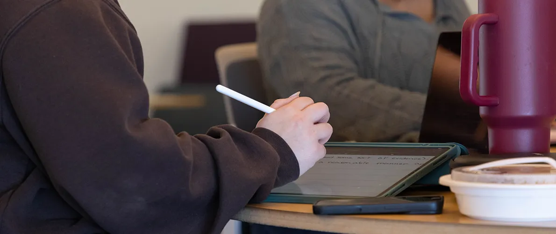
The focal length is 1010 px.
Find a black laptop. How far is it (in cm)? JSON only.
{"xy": [451, 112], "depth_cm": 155.6}
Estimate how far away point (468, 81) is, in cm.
120.1
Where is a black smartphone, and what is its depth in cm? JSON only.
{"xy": [382, 205], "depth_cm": 111.1}
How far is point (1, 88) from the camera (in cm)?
122.1
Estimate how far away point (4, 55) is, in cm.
119.6
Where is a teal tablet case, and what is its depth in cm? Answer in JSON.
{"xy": [415, 179], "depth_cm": 123.6}
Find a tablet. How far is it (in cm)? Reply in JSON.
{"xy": [364, 171], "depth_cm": 127.7}
